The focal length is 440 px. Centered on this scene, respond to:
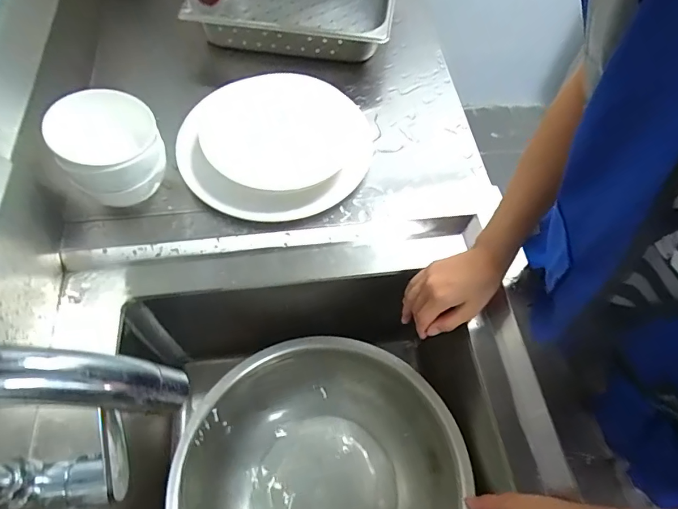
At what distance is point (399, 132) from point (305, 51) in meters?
0.218

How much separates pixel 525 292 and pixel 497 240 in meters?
0.088

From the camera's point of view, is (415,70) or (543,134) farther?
(415,70)

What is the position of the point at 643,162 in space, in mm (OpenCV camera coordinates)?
(145, -44, 216)

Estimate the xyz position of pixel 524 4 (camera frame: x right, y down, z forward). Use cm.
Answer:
(66.1, -88.9, 160.4)

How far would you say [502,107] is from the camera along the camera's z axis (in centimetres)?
197.4

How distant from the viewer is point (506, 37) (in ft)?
5.443

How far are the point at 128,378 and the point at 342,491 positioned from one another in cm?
52.1

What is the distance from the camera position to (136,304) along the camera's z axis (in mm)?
530

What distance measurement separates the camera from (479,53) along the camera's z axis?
5.450 feet

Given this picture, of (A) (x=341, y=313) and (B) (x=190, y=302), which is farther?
(A) (x=341, y=313)

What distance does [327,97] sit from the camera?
2.192 ft

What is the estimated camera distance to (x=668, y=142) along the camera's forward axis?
20.1 centimetres

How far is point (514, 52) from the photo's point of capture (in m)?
1.737

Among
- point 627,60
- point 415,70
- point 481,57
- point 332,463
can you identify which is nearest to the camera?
point 627,60

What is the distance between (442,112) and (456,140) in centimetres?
6.0

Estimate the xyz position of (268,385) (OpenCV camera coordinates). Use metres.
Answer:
(-0.109, 0.201, 0.675)

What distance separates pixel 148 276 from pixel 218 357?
0.246 m

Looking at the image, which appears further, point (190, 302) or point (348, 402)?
point (348, 402)

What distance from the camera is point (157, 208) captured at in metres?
0.572

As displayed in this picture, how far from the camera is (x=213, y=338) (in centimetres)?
68.0

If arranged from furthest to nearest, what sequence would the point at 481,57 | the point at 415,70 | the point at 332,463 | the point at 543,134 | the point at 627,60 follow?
the point at 481,57, the point at 415,70, the point at 332,463, the point at 543,134, the point at 627,60

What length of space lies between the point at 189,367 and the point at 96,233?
0.961 ft
